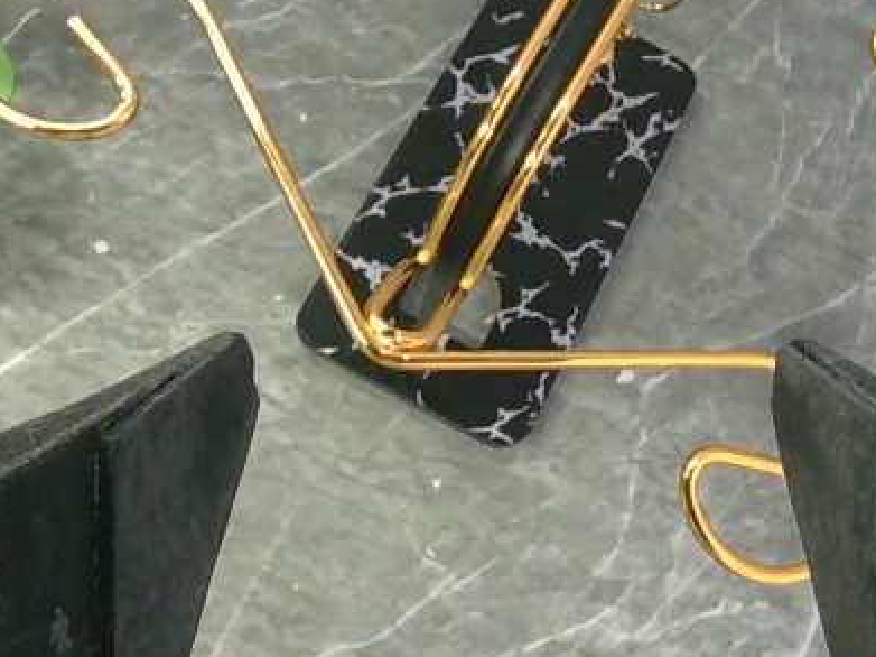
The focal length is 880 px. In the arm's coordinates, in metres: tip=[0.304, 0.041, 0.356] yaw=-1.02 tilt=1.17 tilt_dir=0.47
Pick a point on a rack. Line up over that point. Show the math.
Rack: at (554, 97)
Going straight down, the gripper lands at: (426, 449)
Offset right in the image ≈ 0.018 m
Offset up in the image ≈ 0.081 m
Image right, in the arm's axes = (cos(yaw), sin(yaw)) = (cos(-1.02), sin(-1.02)) = (0.523, -0.852)
Image up, in the arm's axes = (-sin(yaw), cos(yaw)) = (0.852, 0.523)
Move = offset right × image right + offset up × image up = 0.018 × (0.523, -0.852) + 0.081 × (0.852, 0.523) = (0.078, 0.027) m
Target = tip + move = (0.304, 0.041) + (0.078, 0.027) = (0.382, 0.068) m
Length of the move = √(0.078² + 0.027²) = 0.083 m
Lined up before moving (within 0.02 m)? 0.083 ≥ 0.02, so no
